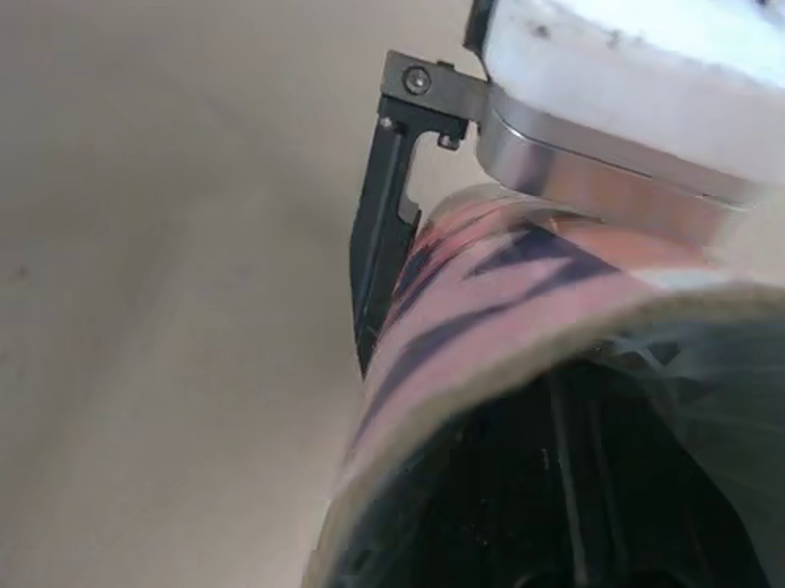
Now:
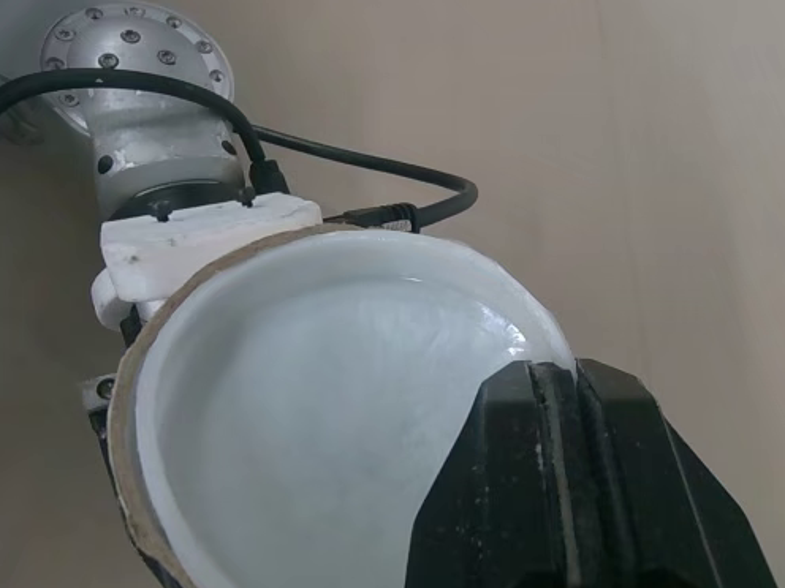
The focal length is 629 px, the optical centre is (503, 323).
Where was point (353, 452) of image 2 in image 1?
out of view
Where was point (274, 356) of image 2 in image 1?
moved
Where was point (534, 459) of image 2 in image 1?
on the gripper
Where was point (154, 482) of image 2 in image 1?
moved
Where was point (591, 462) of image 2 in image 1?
on the gripper
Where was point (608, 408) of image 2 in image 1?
on the gripper
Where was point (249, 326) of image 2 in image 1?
moved
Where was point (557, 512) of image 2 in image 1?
on the gripper
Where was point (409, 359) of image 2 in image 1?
out of view
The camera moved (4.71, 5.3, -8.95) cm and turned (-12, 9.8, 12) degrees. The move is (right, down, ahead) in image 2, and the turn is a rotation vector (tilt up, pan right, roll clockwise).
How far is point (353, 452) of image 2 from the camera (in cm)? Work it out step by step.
In image 1: out of view, so can't triangulate
Depth by eye ≈ 10.1 cm
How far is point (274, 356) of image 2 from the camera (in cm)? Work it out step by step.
In image 1: it moved, so can't triangulate
Depth by eye ≈ 10.0 cm
